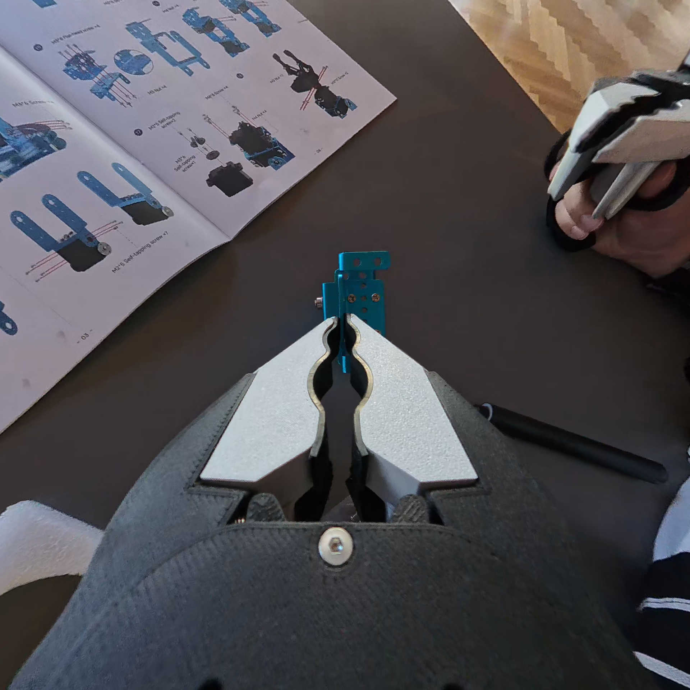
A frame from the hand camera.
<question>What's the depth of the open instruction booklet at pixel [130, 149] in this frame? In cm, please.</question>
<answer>19.5 centimetres</answer>
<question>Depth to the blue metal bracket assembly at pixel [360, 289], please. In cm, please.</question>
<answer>15.5 centimetres</answer>
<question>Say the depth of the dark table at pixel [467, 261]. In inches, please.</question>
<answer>9.5 inches</answer>
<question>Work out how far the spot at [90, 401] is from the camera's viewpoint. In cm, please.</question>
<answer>16.0 centimetres</answer>
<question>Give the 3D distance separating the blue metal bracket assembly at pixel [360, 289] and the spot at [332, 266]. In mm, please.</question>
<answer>67 millimetres</answer>
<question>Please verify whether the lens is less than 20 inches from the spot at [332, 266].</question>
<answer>yes</answer>
